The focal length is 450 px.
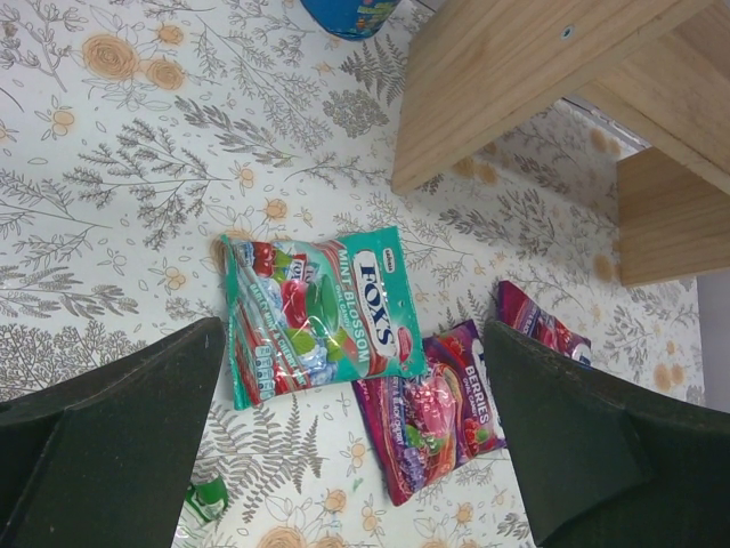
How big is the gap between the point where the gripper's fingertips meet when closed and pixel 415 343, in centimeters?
25.9

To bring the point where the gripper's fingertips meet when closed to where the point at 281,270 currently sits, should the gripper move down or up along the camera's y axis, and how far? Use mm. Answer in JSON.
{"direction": "up", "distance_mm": 25}

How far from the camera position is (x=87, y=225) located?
1.050ft

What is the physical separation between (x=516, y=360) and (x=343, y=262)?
269 millimetres

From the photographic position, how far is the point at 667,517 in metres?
0.07

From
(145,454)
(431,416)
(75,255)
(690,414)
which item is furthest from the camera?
(431,416)

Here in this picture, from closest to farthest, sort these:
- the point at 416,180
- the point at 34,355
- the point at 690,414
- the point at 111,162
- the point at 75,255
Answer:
the point at 690,414, the point at 34,355, the point at 75,255, the point at 111,162, the point at 416,180

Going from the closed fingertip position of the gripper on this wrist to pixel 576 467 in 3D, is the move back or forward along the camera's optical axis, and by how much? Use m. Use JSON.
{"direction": "back", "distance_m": 0.061}

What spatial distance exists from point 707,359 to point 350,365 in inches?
25.65

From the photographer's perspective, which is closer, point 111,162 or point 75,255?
point 75,255

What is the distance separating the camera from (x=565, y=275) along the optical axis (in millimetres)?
563

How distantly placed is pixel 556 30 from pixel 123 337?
14.60 inches

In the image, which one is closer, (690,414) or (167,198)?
(690,414)

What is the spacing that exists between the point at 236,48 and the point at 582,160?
19.24 inches

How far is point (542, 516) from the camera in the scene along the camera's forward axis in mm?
104

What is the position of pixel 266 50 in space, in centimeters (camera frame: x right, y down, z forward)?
(-8.5, -21.5, 42.0)

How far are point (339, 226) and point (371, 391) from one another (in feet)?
0.50

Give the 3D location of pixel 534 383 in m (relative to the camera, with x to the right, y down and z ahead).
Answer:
(0.043, 0.025, 0.108)

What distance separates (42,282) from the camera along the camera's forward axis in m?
0.30

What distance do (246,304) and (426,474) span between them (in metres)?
0.21

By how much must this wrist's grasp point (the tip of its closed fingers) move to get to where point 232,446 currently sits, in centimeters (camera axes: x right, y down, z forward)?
(-9.3, 11.0, 18.8)

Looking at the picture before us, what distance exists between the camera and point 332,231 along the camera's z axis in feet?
1.36

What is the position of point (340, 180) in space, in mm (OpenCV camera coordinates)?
(-15, -93, 430)

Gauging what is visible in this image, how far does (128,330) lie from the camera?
320mm

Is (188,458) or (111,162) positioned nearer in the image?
(188,458)

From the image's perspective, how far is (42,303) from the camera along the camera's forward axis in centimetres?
29.8

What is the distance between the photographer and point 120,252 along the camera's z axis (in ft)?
1.07
